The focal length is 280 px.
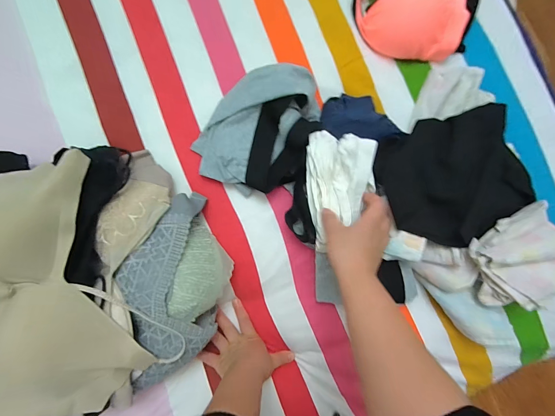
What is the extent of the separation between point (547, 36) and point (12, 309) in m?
2.08

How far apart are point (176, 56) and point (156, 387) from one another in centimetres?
52.4

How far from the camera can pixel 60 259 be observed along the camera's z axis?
1.079 feet

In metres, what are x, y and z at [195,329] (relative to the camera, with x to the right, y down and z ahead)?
(-0.111, 0.166, 0.382)

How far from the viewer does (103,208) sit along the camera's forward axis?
1.231 feet

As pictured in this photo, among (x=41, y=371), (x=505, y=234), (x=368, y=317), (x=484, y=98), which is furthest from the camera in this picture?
(x=484, y=98)

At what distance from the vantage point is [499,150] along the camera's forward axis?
38.2 centimetres

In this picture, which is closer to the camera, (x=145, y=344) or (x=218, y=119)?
(x=145, y=344)

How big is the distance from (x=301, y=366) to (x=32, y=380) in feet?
1.17

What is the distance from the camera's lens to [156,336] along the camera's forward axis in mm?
365

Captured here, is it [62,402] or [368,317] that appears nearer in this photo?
[368,317]

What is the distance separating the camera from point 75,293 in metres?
0.33

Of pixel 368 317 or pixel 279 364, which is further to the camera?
pixel 279 364

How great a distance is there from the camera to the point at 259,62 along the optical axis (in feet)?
1.53

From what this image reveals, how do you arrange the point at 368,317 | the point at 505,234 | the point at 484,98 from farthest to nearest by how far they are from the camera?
1. the point at 484,98
2. the point at 505,234
3. the point at 368,317

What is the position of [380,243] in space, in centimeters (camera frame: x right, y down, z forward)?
(13.7, 4.7, 37.2)

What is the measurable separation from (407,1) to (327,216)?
0.35 metres

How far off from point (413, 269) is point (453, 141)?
198 mm

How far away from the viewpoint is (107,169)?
14.93 inches

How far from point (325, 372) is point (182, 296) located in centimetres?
26.5

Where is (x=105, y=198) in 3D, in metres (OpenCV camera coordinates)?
(-0.232, -0.013, 0.379)

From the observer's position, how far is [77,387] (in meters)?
0.34

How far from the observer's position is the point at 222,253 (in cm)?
42.0
